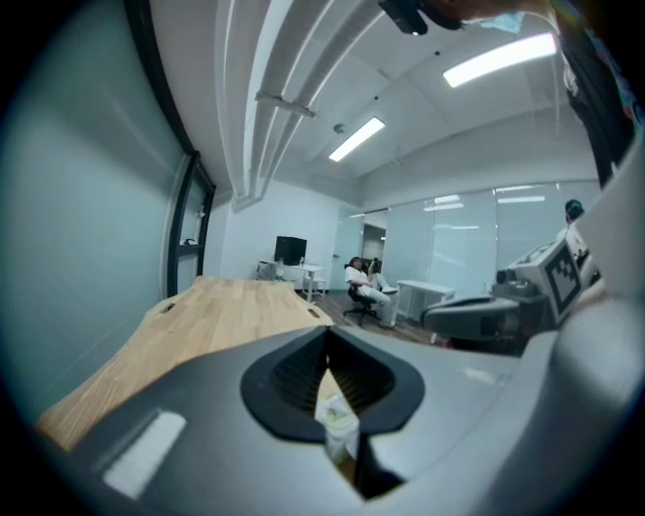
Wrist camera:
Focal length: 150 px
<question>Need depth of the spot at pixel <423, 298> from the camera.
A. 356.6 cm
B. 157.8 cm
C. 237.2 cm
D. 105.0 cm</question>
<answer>C</answer>
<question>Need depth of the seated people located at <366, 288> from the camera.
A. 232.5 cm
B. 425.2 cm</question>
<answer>A</answer>
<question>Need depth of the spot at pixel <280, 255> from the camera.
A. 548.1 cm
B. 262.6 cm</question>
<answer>B</answer>
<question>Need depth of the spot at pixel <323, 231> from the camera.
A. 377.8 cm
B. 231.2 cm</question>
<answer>A</answer>
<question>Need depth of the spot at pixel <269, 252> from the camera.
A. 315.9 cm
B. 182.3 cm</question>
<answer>A</answer>
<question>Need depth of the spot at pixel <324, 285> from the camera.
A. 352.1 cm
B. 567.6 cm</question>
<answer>A</answer>
